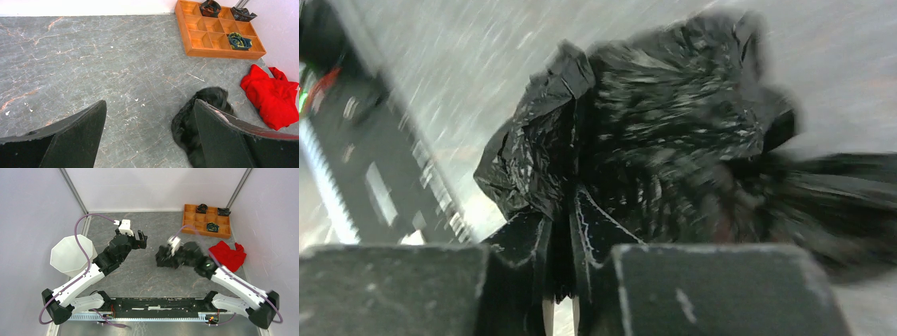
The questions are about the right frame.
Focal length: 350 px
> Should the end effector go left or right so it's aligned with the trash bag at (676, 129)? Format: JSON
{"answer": "right"}
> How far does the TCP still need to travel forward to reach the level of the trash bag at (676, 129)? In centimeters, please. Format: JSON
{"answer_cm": 3.3}
